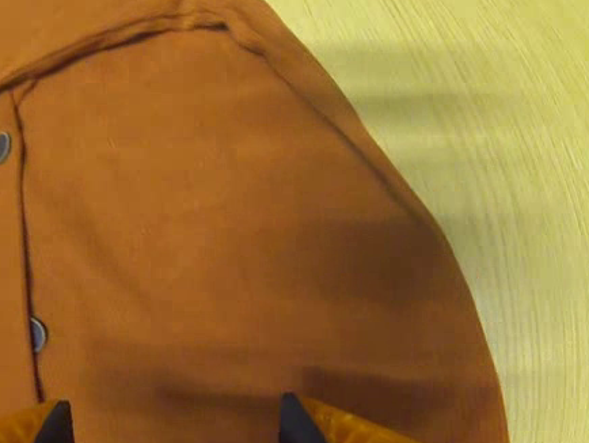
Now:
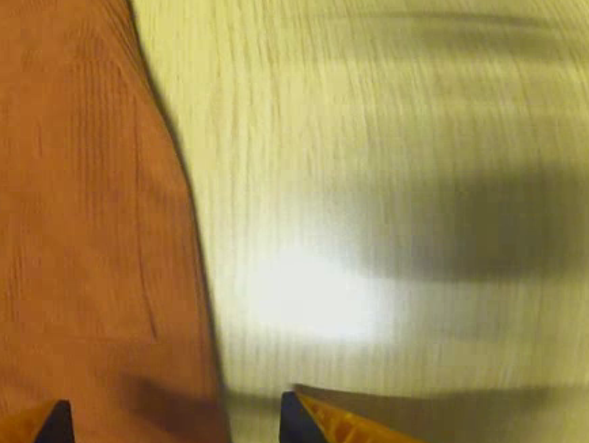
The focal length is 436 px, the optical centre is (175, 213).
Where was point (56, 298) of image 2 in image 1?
hidden
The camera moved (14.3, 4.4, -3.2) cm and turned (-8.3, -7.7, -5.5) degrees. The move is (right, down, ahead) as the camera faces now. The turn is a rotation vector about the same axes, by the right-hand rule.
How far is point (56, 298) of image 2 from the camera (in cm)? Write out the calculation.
Same point in image 1: hidden, so can't triangulate
Estimated depth ≈ 19.1 cm
